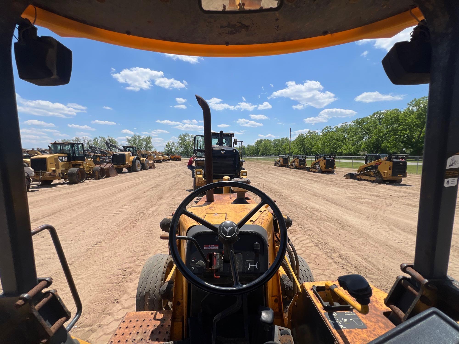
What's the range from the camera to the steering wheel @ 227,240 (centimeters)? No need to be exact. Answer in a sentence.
The depth is 88 centimeters.
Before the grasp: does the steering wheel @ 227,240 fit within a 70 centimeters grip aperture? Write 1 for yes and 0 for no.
1
